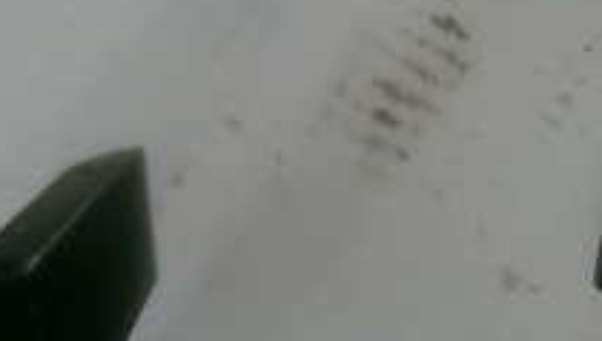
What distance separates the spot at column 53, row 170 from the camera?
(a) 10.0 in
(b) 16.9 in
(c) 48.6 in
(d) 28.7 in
a
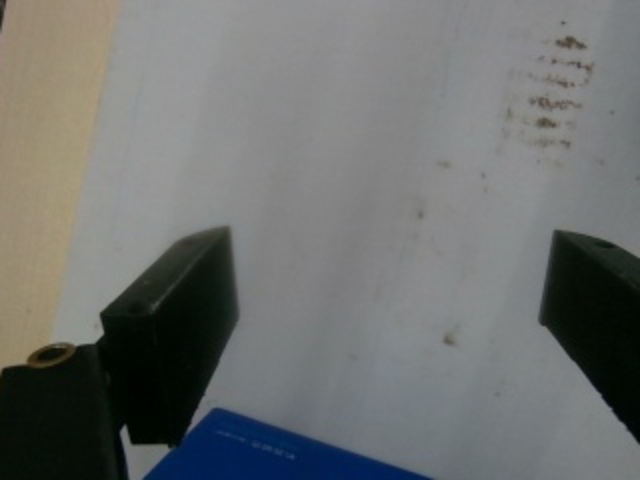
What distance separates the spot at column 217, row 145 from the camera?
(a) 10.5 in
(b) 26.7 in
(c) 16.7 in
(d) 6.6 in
a
